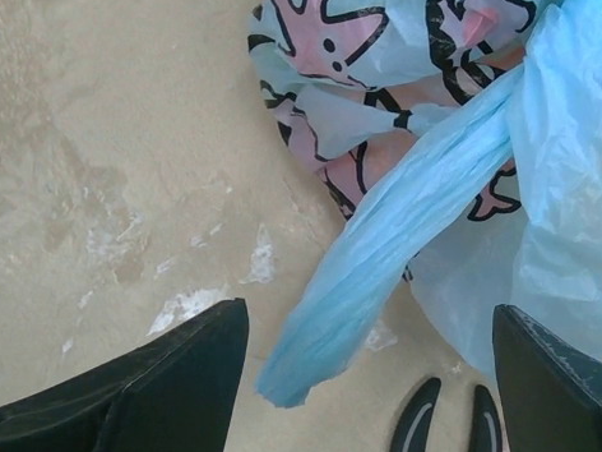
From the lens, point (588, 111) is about 14.6 centimeters away.
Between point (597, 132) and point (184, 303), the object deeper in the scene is point (184, 303).
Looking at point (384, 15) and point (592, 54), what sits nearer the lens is point (592, 54).
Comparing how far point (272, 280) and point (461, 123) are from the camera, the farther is point (272, 280).
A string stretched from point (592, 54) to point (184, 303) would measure 21.0 centimeters.
